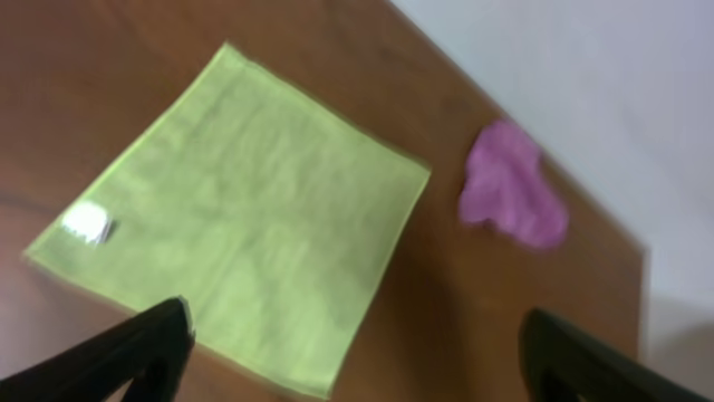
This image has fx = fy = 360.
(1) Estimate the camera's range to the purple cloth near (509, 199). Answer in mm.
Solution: 546mm
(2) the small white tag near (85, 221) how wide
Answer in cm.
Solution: 3.7cm
